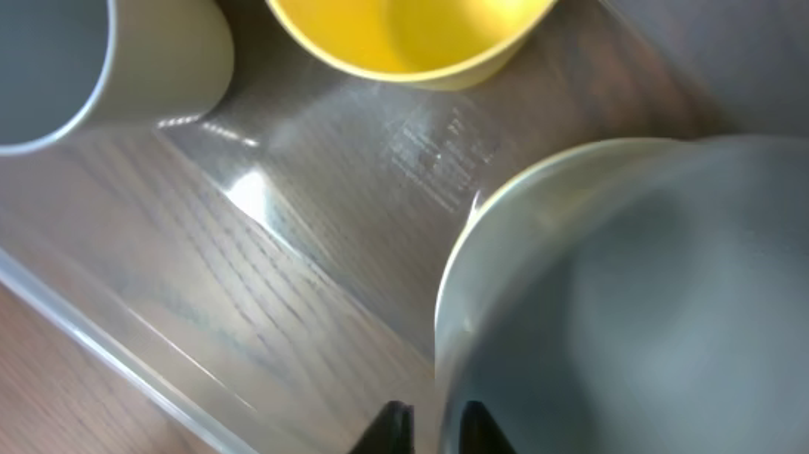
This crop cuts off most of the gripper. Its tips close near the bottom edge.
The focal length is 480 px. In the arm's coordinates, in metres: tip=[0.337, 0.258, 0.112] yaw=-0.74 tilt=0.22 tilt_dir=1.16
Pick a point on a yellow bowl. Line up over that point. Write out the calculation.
Yellow bowl: at (423, 43)
Going straight down, the gripper lands at: (451, 281)
Error right in the picture ≈ -0.013 m
Error up in the picture ≈ 0.098 m
Picture right, in the arm's axes = (cos(yaw), sin(yaw)) = (cos(-0.74), sin(-0.74)) = (0.738, -0.674)
Picture up, in the arm's axes = (-sin(yaw), cos(yaw)) = (0.674, 0.738)
Move = error right · picture right + error up · picture up = -0.013 · (0.738, -0.674) + 0.098 · (0.674, 0.738) = (0.056, 0.081) m
Goal = tip + move = (0.337, 0.258) + (0.056, 0.081) = (0.393, 0.339) m
Distance to move = √(0.056² + 0.081²) = 0.098 m
Lined up to begin with (within 0.02 m)? 0.098 ≥ 0.02, so no
